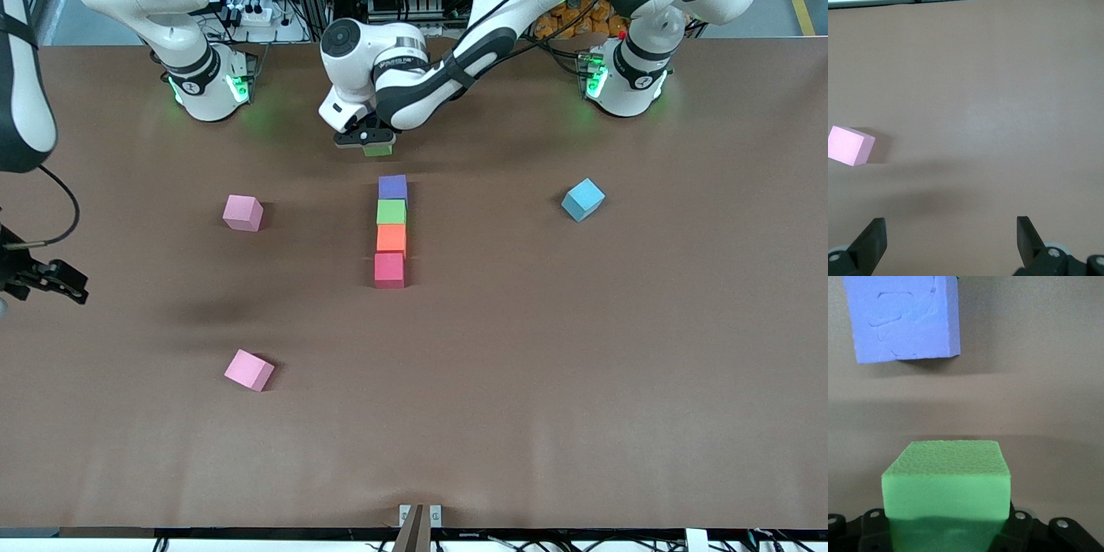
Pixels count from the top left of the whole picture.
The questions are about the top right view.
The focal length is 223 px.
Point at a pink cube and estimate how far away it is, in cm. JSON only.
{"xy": [848, 146], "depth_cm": 41.2}
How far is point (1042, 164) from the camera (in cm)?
47.9
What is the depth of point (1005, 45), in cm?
48.2
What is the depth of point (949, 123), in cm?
47.7
